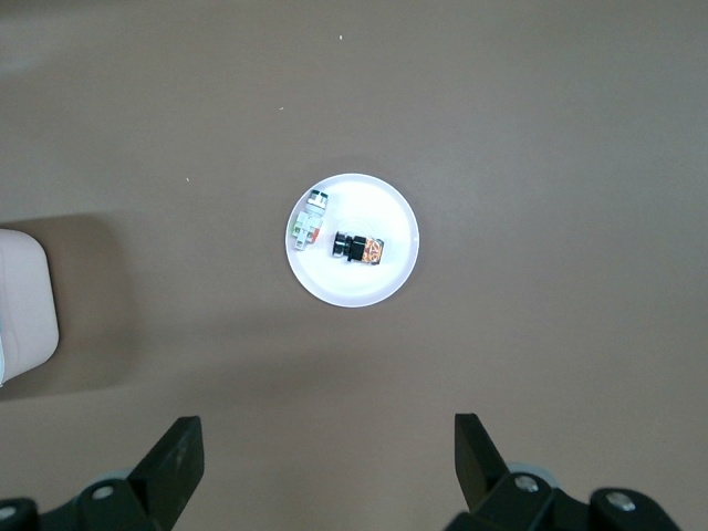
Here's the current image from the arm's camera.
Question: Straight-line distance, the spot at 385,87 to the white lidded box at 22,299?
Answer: About 558mm.

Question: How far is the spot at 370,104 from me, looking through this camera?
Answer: About 601mm.

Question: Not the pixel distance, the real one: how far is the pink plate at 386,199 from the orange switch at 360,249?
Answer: About 83mm.

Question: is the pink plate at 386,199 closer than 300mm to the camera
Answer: No.

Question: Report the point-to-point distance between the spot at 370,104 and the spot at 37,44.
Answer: About 482mm.

